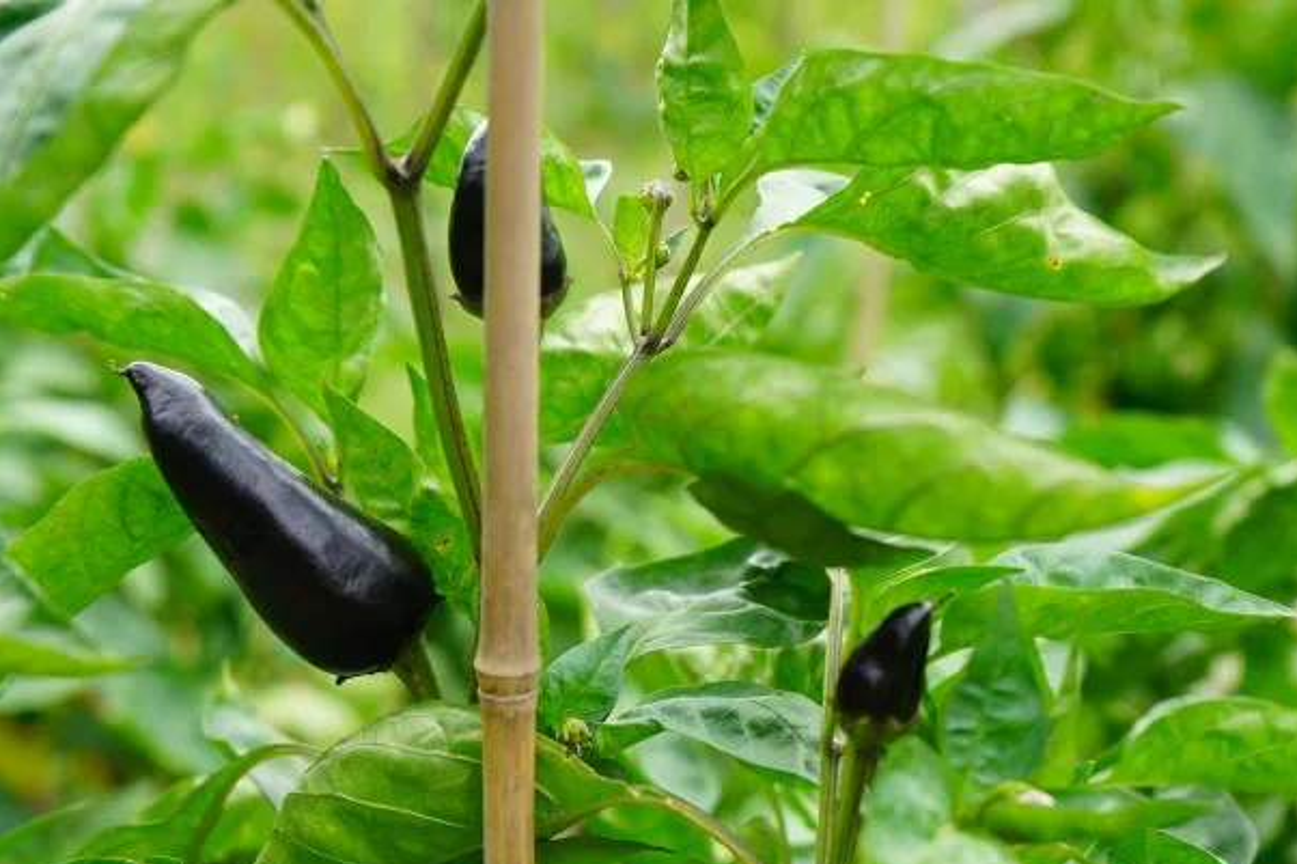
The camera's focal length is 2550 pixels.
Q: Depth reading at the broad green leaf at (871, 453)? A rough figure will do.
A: about 37 cm
